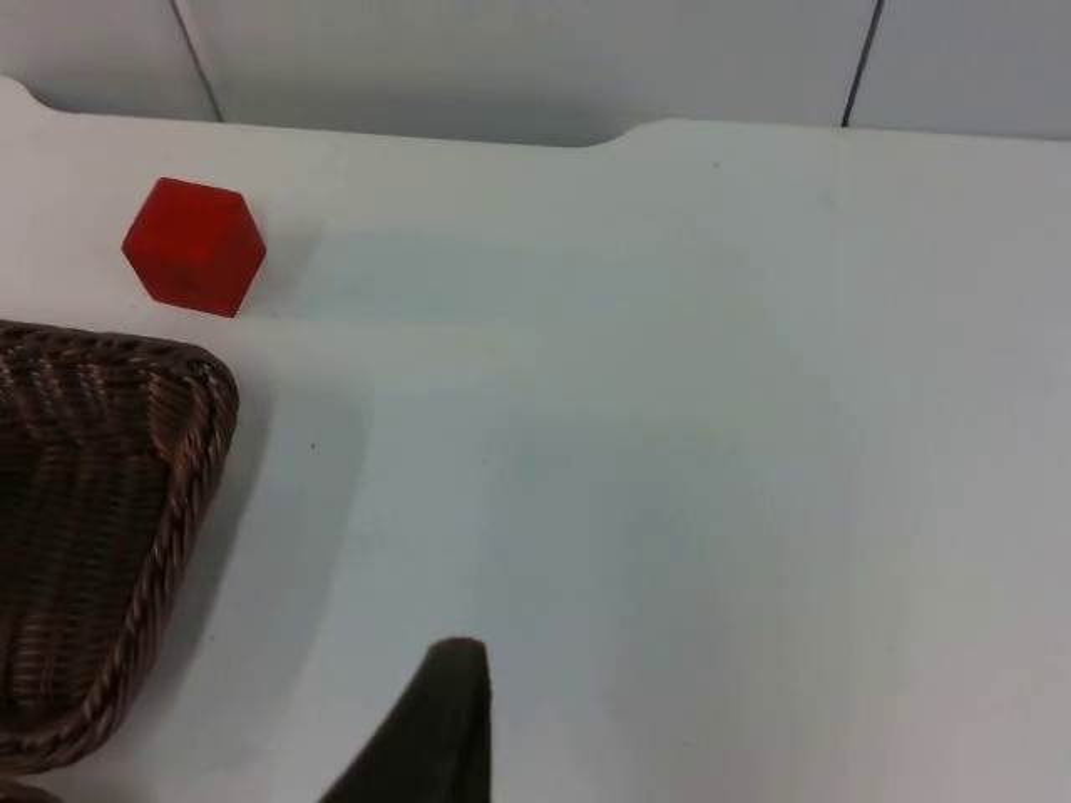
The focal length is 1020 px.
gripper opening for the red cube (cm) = 7.1
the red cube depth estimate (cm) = 52.7
